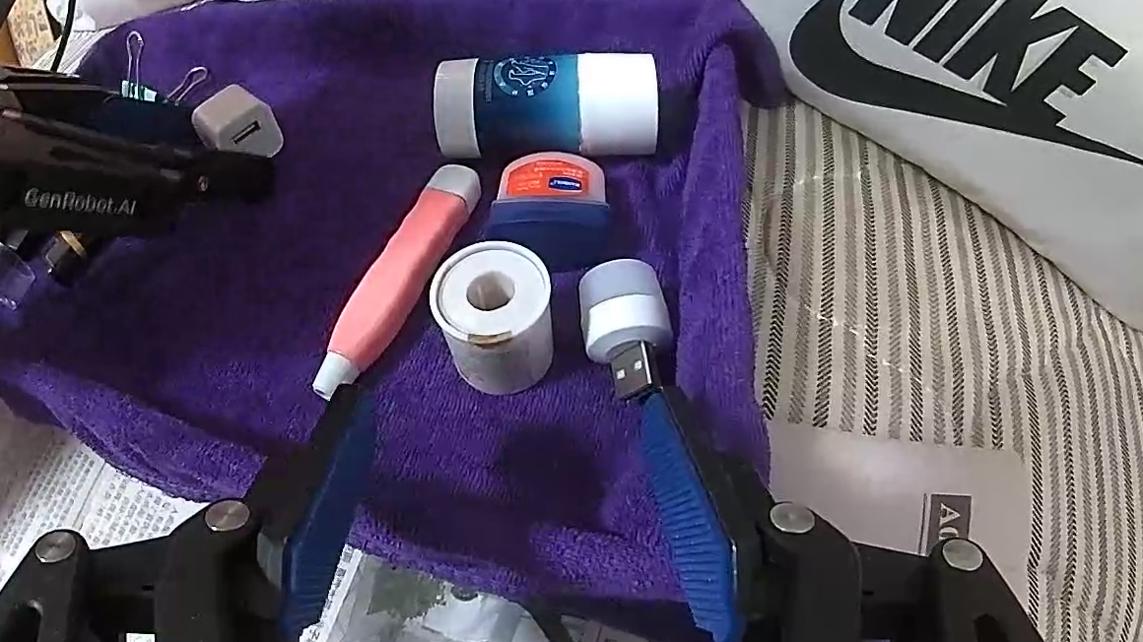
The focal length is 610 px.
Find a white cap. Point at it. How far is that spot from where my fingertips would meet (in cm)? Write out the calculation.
Where the fingertips would meet: pixel (515, 412), depth ~ 12.9 cm
White cap: pixel (456, 79), depth ~ 19.8 cm
Forward = object depth - fingertip depth = 19.8 - 12.9 = 6.9 cm
Right of the fingertips ~ -1.9 cm
Down from the fingertips ~ -9.2 cm
Distance = sqrt(forward**2 + right**2 + down**2) = sqrt(6.9**2 + (-1.9)**2 + (-9.2)**2) = 11.7 cm
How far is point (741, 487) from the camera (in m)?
0.081
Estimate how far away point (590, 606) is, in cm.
11.3
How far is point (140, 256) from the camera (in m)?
0.211
